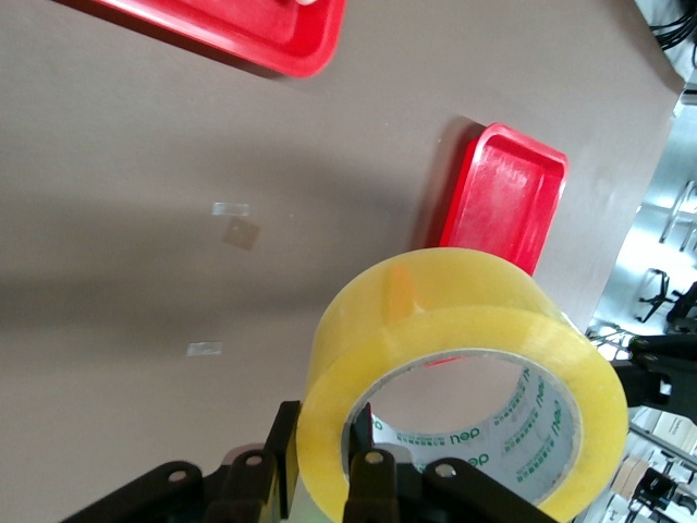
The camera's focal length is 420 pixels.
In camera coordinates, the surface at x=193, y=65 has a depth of 30 centimeters.
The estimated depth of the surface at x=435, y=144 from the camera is 50 centimeters.
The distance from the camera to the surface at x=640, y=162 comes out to 97 centimeters.
